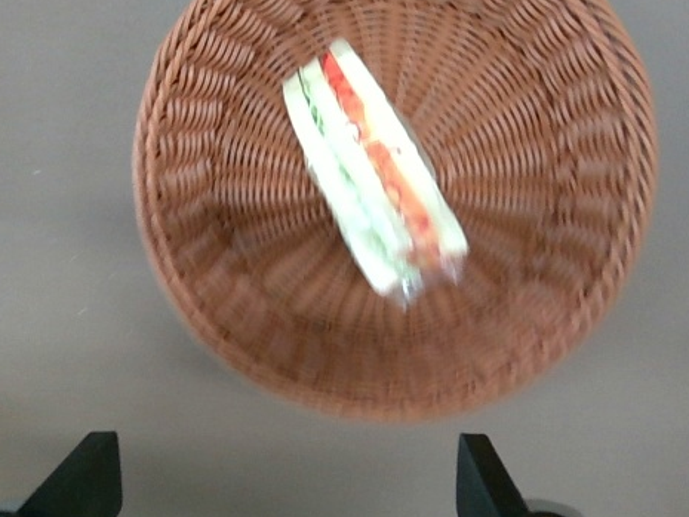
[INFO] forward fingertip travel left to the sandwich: 12.7 cm
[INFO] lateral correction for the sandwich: Right
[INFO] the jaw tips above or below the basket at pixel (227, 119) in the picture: Below
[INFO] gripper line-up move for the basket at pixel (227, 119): Left 5.4 cm / up 10.5 cm
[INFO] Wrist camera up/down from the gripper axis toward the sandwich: Up
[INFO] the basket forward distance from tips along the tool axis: 21.4 cm
